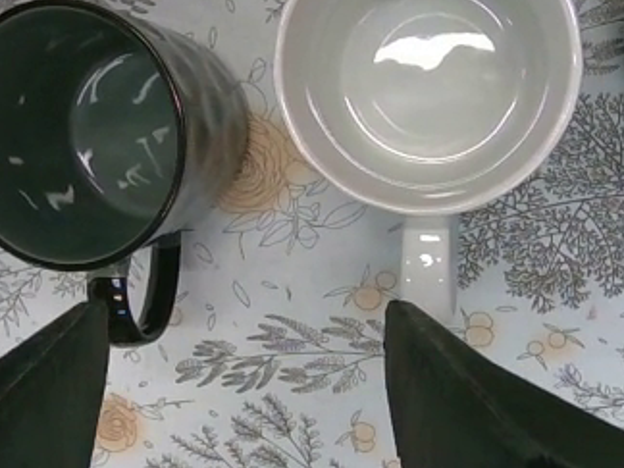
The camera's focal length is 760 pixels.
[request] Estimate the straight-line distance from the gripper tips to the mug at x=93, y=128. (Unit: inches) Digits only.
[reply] 8.0
